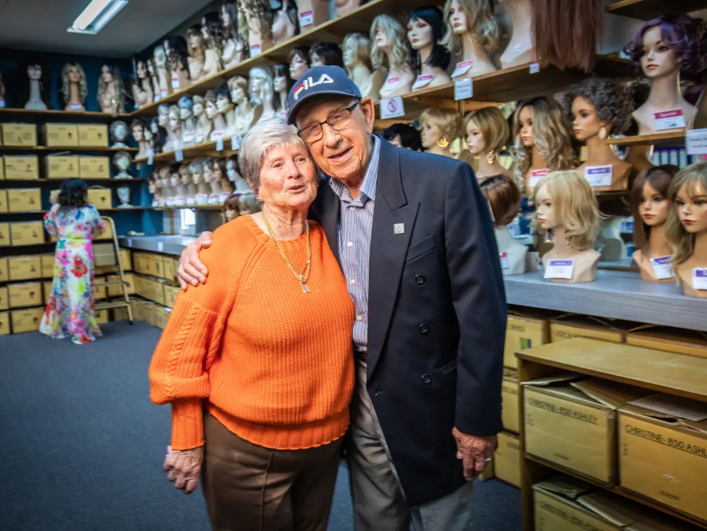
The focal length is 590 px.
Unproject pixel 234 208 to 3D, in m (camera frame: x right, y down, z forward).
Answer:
(-0.92, -0.44, 4.60)

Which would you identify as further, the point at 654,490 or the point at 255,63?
the point at 255,63

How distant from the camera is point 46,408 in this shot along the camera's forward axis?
421 cm

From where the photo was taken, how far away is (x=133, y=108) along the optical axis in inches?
324

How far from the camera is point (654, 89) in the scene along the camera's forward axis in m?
2.48

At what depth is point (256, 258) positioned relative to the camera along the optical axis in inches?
58.5

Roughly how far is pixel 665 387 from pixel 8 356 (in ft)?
19.7

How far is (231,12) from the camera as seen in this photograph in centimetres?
515

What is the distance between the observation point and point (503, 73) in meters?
2.80

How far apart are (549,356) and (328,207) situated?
95 centimetres

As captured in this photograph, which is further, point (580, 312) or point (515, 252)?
point (515, 252)

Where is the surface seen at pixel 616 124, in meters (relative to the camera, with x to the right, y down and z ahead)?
(1.16, -0.62, 2.58)

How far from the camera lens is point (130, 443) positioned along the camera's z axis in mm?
3521

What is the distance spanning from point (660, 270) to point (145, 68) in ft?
21.5

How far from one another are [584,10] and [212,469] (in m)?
2.33

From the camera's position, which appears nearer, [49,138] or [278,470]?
[278,470]

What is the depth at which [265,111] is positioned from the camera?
485 centimetres

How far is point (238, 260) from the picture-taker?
148cm

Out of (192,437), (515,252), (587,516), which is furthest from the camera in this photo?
(515,252)

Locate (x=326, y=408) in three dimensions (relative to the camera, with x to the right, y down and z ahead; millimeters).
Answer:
(-67, 352, 1463)

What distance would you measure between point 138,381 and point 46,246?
149 inches

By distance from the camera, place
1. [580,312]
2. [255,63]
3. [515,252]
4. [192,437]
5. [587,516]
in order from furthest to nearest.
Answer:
[255,63] > [515,252] > [580,312] > [587,516] > [192,437]

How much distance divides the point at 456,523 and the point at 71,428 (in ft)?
10.2
